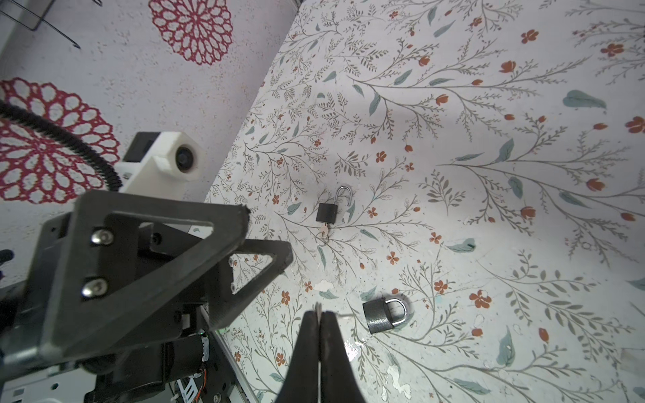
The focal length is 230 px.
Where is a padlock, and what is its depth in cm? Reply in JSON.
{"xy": [375, 308], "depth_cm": 26.6}
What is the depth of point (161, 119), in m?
0.518
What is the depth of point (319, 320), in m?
0.086
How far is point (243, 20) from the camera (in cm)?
57.1
